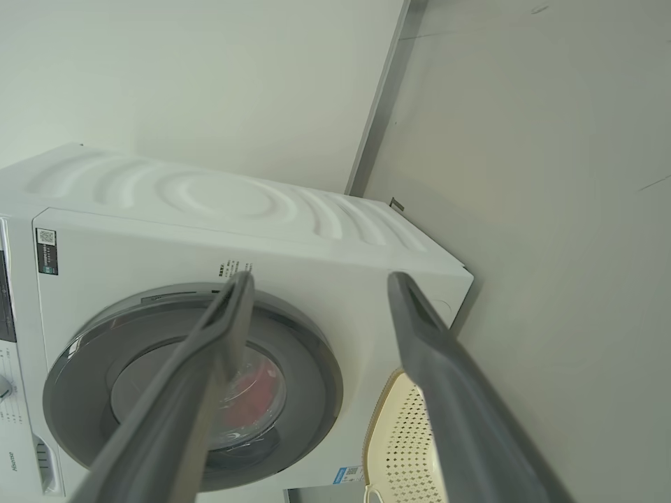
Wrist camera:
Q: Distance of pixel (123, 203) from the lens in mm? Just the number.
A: 506
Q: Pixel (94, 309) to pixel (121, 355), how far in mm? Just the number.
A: 79
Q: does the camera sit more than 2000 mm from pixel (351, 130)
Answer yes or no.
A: No.
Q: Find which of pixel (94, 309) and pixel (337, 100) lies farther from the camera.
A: pixel (337, 100)
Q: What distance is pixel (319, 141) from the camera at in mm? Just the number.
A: 1025
